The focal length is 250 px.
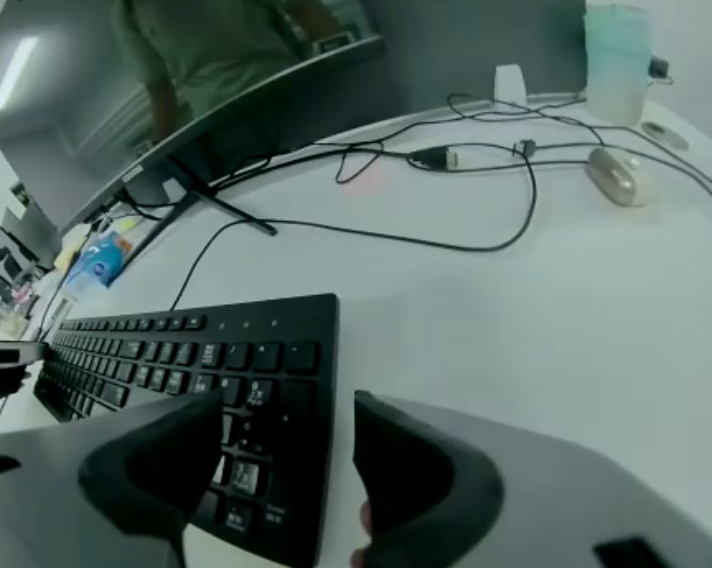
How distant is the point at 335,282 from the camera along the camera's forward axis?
17.4cm

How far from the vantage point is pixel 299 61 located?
6.21 inches

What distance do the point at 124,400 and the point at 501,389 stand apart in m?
0.215

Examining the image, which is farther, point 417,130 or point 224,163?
point 224,163

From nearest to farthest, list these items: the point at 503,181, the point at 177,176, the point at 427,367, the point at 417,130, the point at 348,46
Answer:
the point at 427,367 < the point at 348,46 < the point at 503,181 < the point at 417,130 < the point at 177,176

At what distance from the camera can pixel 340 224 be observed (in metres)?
0.210

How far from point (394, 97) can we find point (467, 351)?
0.299m

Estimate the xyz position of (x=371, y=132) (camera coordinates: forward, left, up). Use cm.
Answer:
(30.4, -2.9, 20.0)

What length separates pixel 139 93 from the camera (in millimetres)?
147

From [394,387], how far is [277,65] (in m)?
0.250

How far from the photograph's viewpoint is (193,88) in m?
0.158

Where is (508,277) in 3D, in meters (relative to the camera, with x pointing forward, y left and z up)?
(0.144, -0.091, 0.003)

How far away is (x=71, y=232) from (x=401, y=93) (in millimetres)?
858

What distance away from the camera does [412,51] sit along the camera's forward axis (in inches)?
8.92

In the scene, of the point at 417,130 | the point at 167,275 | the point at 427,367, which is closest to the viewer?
the point at 427,367

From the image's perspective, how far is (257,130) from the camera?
0.960 ft

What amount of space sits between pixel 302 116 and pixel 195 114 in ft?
0.488

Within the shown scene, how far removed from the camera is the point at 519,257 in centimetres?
14.9

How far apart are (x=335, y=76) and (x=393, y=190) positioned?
17.4cm

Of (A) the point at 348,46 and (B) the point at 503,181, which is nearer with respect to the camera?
(A) the point at 348,46

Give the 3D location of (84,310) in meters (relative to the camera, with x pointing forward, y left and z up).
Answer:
(0.255, 0.437, -0.053)

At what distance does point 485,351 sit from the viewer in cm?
12.5

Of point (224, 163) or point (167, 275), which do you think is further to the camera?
point (224, 163)
